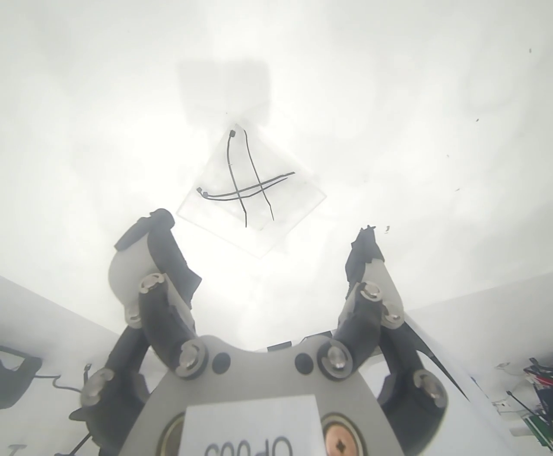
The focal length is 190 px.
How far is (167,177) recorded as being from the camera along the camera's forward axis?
0.196 m

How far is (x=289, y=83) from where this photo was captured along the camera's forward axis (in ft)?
0.500

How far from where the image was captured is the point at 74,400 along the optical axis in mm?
2277

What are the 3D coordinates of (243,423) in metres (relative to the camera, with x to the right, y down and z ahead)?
(-0.005, 0.048, 0.047)

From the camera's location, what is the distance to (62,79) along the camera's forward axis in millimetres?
148

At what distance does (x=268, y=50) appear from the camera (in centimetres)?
14.1

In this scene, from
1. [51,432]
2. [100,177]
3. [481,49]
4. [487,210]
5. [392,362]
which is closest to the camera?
[392,362]

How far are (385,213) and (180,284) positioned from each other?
0.745ft

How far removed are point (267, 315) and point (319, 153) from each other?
28.4 cm

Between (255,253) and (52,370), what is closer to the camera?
(255,253)

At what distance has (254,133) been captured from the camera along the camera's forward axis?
173 mm

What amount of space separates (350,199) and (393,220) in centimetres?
6.6

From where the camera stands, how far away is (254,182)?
0.199m

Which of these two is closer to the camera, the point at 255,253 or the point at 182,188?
the point at 182,188

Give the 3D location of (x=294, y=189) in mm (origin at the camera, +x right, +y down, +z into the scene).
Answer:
(30, -39, 204)

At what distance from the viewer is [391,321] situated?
0.080 meters

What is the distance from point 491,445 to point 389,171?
1.353 ft

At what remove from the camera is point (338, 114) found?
0.542ft

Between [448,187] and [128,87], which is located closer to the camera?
[128,87]

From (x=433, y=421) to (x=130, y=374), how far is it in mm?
104

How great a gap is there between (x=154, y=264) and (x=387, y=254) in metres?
0.278

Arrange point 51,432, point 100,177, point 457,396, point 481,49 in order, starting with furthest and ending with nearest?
point 51,432, point 457,396, point 100,177, point 481,49

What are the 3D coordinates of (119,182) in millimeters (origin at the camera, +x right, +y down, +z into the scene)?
(-150, -45, 197)
